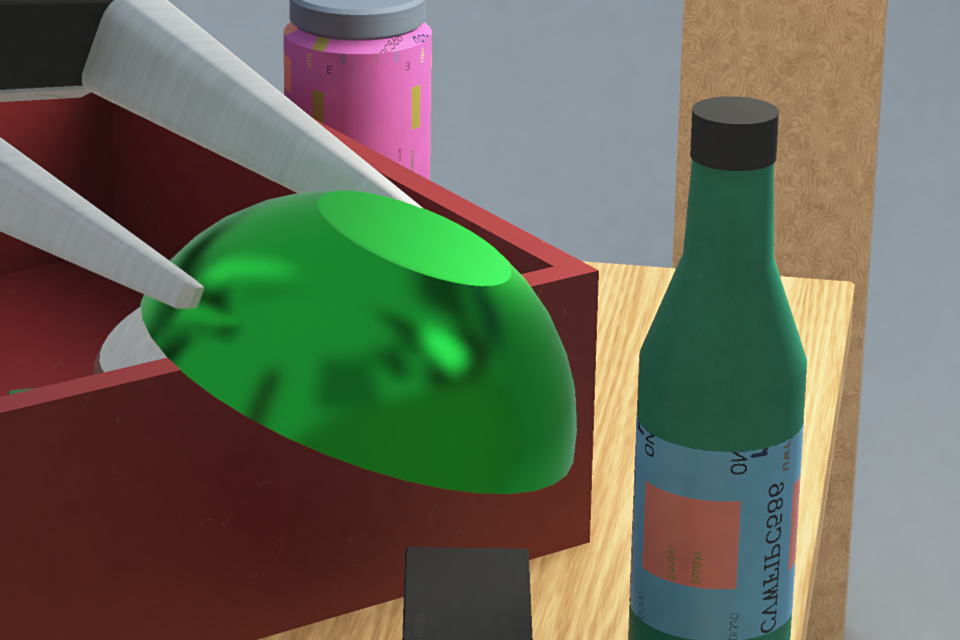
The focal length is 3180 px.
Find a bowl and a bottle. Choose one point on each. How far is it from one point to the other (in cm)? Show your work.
Bowl: at (377, 341), depth ≈ 54.5 cm
Bottle: at (720, 405), depth ≈ 110.7 cm
Offset across the image ≈ 10.5 cm
Depth offset = 110.7 − 54.5 = 56.2 cm
Distance = √(offset across the image² + depth offset²) = √(10.5² + 56.2²) = 57.2 cm
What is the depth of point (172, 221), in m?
1.533
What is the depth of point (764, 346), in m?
1.107
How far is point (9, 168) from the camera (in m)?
0.553
